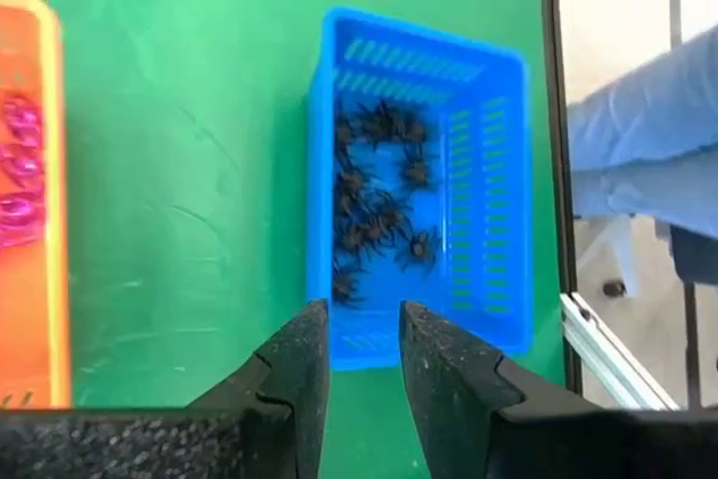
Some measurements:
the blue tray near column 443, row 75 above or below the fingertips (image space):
Above
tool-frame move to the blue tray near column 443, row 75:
Right 51 mm, up 62 mm, forward 148 mm
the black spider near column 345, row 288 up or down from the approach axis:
Down
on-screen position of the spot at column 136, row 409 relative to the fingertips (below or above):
Below
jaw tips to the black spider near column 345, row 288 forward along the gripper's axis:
116 mm
